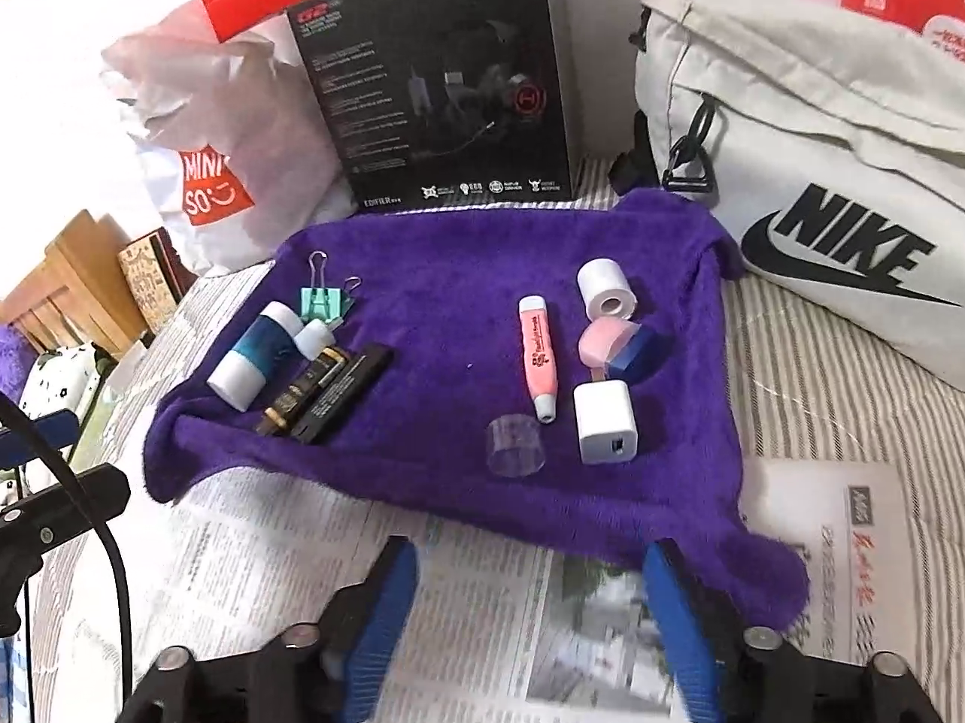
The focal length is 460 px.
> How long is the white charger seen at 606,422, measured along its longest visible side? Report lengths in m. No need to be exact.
0.04 m.
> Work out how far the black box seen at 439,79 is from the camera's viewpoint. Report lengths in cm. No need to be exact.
28 cm.
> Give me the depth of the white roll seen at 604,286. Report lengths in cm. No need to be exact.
25 cm.
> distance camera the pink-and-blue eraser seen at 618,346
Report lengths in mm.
233 mm.
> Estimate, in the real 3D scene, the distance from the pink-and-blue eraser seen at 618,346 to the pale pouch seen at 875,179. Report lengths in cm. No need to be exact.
18 cm.
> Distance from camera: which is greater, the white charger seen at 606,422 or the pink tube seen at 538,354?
The pink tube.
